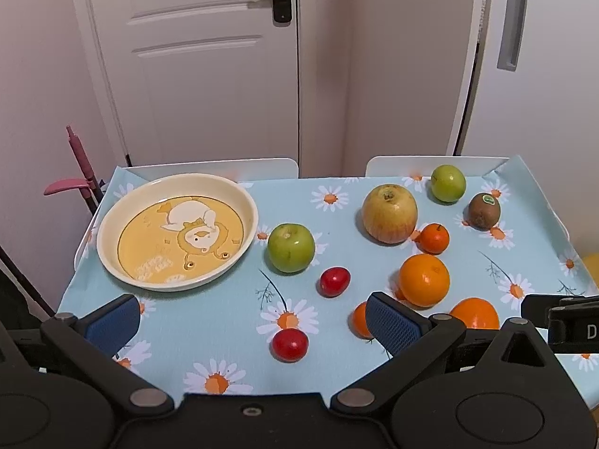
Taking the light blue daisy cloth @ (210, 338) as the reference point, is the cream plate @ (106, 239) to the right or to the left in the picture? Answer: left
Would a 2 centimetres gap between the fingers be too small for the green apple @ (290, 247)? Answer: yep
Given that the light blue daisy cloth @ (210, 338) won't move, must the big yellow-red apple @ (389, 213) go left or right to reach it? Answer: left
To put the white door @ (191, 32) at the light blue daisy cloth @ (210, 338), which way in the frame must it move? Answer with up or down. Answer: down
